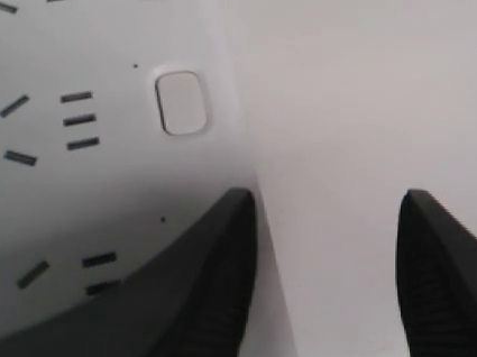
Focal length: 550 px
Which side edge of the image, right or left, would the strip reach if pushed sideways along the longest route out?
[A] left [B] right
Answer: [B]
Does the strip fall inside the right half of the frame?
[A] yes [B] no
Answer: [B]
